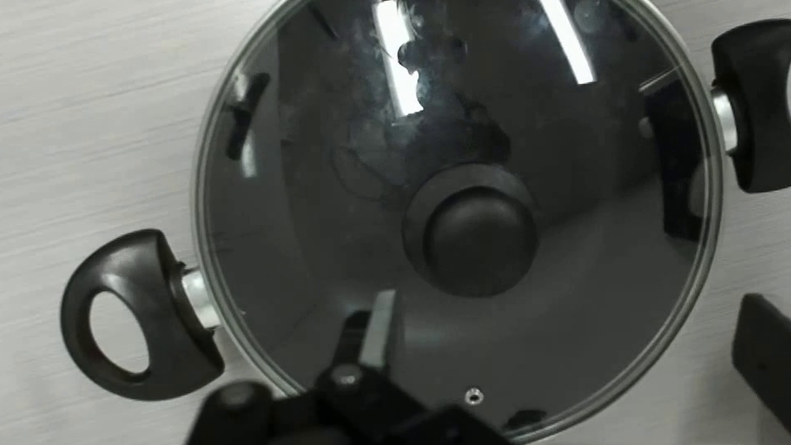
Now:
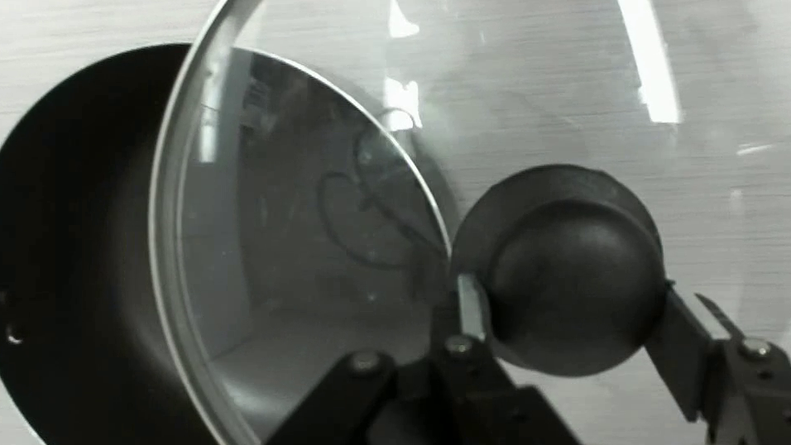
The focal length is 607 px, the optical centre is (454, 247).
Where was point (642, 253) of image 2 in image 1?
moved
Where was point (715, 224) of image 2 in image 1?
out of view
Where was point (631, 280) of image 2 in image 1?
moved
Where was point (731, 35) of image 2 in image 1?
out of view
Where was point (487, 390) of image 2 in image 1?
on the gripper
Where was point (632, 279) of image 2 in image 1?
moved
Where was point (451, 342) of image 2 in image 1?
on the gripper
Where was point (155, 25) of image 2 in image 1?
out of view
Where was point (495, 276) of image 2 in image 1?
moved
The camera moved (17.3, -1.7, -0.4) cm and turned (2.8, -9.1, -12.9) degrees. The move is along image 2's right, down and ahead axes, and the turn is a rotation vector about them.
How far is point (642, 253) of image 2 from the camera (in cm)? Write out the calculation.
Match in image 1: it moved, so can't triangulate
Depth by eye ~ 15.2 cm
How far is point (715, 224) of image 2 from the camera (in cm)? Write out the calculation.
Match in image 1: out of view, so can't triangulate
Depth by eye ~ 36.5 cm
